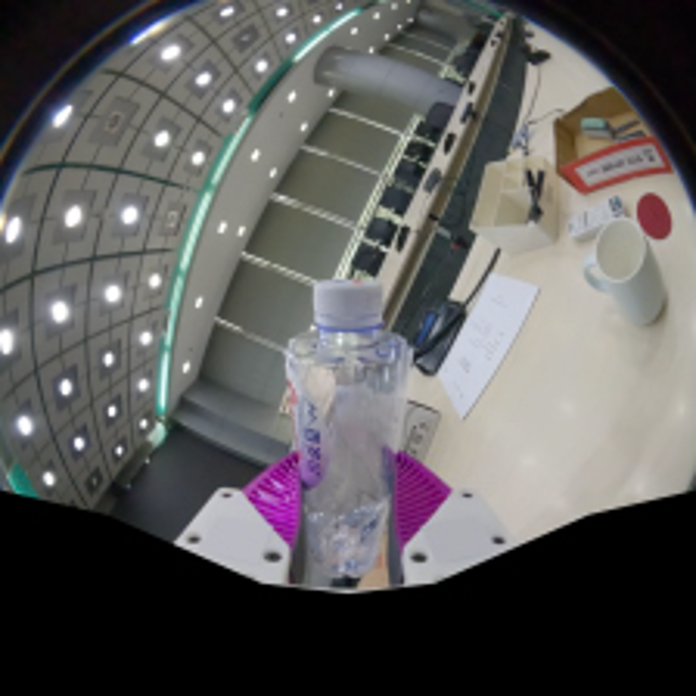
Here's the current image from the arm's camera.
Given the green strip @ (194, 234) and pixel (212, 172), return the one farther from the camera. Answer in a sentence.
Between pixel (212, 172) and the green strip @ (194, 234), the one that lies farther from the camera is the green strip @ (194, 234).
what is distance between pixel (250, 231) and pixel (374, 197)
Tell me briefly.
Pixel (250, 231) and pixel (374, 197) are 263 cm apart.
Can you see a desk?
Yes
